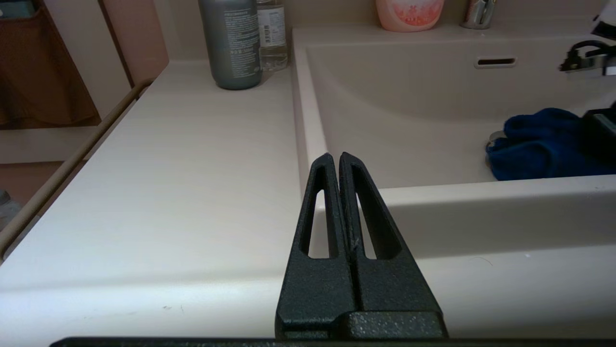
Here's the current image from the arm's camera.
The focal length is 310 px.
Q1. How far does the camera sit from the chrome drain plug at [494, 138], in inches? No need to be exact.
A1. Looks like 17 in.

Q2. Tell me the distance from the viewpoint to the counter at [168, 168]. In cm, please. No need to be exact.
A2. Looks like 32 cm.

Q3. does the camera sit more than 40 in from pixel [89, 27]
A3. Nope.

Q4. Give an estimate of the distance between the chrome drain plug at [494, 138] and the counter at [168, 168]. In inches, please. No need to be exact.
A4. Looks like 17 in.

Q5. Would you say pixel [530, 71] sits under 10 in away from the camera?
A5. Nope.

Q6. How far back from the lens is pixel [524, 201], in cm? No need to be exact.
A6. About 18 cm.

